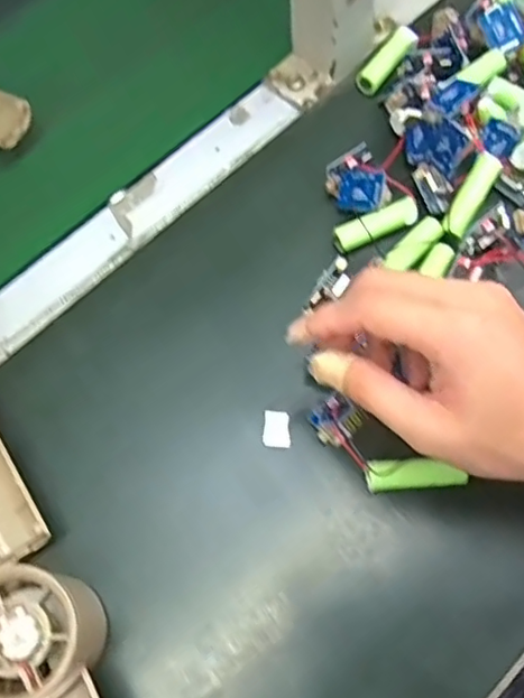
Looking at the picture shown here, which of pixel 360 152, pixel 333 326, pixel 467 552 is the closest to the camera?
pixel 333 326

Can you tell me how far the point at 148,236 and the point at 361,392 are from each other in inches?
7.33

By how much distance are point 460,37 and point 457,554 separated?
1.077 feet

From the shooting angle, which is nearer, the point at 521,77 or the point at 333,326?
the point at 333,326

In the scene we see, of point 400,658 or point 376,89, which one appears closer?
point 400,658

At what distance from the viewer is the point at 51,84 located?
1.578ft

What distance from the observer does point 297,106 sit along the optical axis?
433mm

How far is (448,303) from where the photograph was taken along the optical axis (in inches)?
10.29

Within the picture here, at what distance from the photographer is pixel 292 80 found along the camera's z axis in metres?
0.439

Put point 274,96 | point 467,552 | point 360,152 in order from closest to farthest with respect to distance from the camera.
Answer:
point 467,552
point 360,152
point 274,96

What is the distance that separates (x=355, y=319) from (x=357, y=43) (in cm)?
24.5

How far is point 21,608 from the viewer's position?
280mm

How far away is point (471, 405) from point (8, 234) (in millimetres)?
338

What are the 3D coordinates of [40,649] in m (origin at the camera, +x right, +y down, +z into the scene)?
(-0.094, 0.128, 0.273)

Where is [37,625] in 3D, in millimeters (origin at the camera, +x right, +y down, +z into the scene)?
(-97, 120, 279)

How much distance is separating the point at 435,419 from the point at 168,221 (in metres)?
0.220

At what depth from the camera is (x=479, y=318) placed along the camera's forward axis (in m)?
0.257

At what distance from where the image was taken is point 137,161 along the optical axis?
0.458m

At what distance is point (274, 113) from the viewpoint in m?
0.433

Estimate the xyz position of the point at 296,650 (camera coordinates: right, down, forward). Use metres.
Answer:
(0.019, 0.164, 0.348)

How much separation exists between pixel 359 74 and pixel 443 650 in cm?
35.6

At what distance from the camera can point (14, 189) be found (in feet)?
1.492

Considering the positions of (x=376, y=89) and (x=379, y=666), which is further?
(x=376, y=89)
